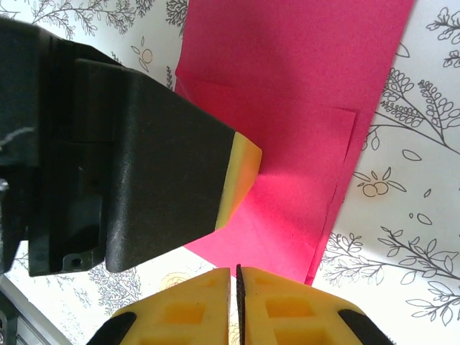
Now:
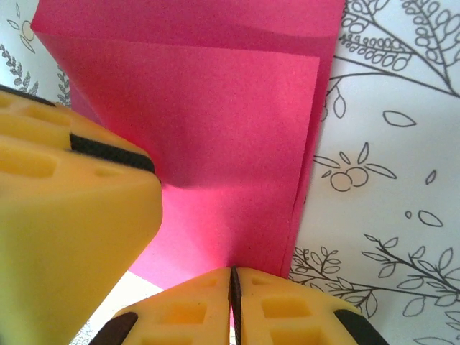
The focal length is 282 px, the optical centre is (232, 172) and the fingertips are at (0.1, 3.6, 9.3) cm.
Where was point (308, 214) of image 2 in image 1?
[345, 210]
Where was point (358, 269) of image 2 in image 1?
[373, 250]
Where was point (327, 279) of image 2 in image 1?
[351, 256]
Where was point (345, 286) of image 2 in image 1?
[363, 261]
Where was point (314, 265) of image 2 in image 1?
[343, 246]
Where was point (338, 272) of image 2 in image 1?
[360, 251]
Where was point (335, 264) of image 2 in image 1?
[358, 245]
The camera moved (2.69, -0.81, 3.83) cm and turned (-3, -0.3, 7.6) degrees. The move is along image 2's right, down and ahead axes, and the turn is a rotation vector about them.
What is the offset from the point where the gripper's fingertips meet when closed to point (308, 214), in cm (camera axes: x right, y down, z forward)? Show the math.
Same point in image 1: (345, 210)
Lens distortion: small
With the camera's turn undone = (345, 210) rotated by (3, 0.3, -7.6) degrees = (349, 180)
Parallax in x = 349 - 308 = 41 px
Pixels from centre = 349 - 232 = 117 px
Depth = (focal length × move right - pixels from centre × move ahead) / parallax = (282 × 2.69 - 117 × 3.83) / 41 = (758.58 - 448.11) / 41 = 310.47 / 41 = 7.6 cm
Right of the camera = (x - centre x) × depth / focal length = (308 - 232) × 7.6 / 282 = 2.0 cm
Down from the camera = (y - centre y) × depth / focal length = (214 - 172) × 7.6 / 282 = 1.1 cm
Offset = (right, down, depth) - fingertips = (2.0, 1.1, 7.6) - (0.1, 3.6, 9.3) = (1.9, -2.5, -1.7) cm
Between the fingers? no
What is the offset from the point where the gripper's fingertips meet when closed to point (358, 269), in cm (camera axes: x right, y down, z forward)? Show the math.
Same point in image 1: (373, 250)
Lens distortion: small
With the camera's turn undone = (373, 250) rotated by (3, 0.3, -7.6) degrees = (381, 215)
Parallax in y = 215 - 269 = -54 px
Pixels from centre = 215 - 172 = 43 px
Depth = (focal length × move down - pixels from centre × move ahead) / parallax = (282 × (-0.81) - 43 × 3.83) / (-54) = (-228.42 - 164.69) / (-54) = -393.11 / (-54) = 7.3 cm
Right of the camera = (x - centre x) × depth / focal length = (358 - 232) × 7.3 / 282 = 3.3 cm
Down from the camera = (y - centre y) × depth / focal length = (269 - 172) × 7.3 / 282 = 2.5 cm
Offset = (right, down, depth) - fingertips = (3.3, 2.5, 7.3) - (0.1, 3.6, 9.3) = (3.2, -1.1, -2.0) cm
Between the fingers? maybe
